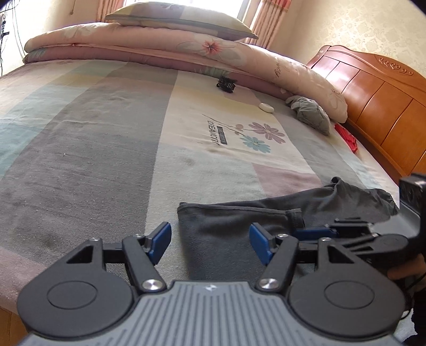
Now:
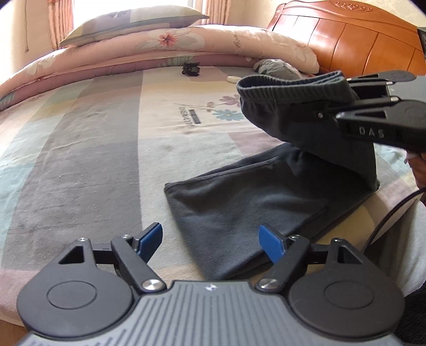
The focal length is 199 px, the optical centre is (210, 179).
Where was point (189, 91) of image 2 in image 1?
[221, 106]
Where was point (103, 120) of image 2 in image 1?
[127, 109]
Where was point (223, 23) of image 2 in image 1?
[265, 47]
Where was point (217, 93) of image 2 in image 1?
[248, 117]
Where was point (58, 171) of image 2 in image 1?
[64, 147]
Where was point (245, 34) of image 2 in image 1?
[287, 65]
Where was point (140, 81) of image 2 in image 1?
[173, 81]
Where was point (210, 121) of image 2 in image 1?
[236, 145]
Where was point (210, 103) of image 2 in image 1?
[239, 125]
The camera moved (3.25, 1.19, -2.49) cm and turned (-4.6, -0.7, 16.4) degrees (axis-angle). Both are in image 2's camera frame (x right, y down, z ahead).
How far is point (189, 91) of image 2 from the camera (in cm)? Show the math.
Same point in image 1: (221, 106)
Lens distortion: too large to triangulate
Depth ≈ 56.2 cm
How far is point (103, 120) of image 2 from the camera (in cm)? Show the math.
Same point in image 1: (127, 109)
Lens distortion: too large to triangulate
Depth ≈ 40.4 cm
